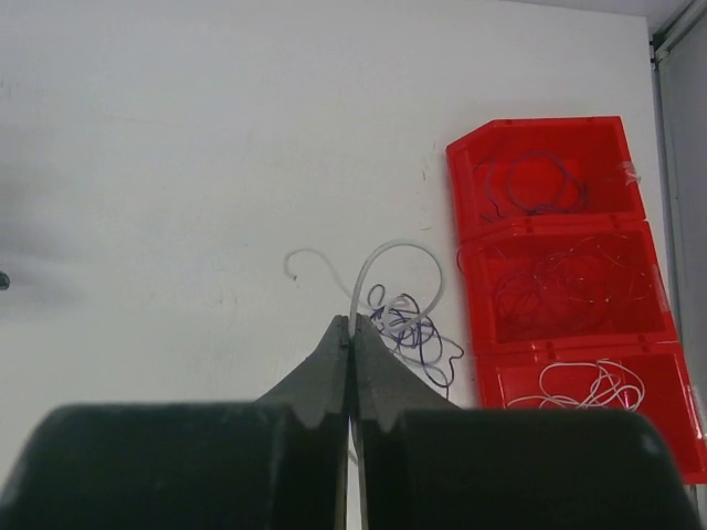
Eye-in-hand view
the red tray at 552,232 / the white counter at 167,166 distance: 439mm
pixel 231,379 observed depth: 452mm
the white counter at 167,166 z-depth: 517mm
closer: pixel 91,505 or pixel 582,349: pixel 91,505
